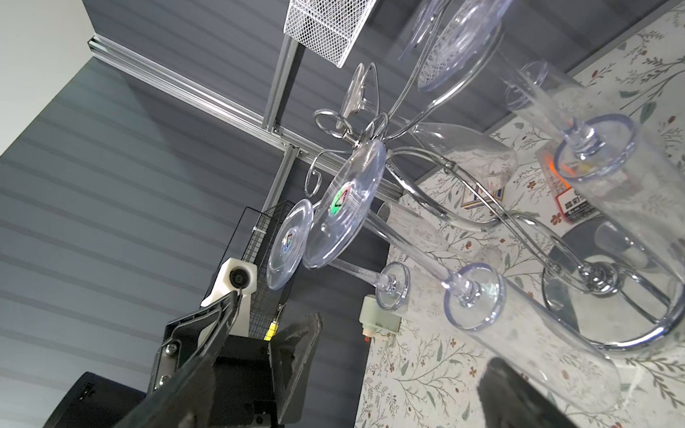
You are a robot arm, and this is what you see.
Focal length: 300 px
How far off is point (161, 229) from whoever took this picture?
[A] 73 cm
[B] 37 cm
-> [A]
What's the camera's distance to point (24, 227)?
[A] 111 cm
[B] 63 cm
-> [B]
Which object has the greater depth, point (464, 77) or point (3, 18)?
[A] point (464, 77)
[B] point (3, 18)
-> [B]
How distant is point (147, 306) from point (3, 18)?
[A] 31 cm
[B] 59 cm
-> [B]
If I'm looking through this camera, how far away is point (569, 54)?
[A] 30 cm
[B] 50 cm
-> [B]
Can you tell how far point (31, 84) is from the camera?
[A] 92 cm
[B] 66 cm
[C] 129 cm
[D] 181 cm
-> [B]
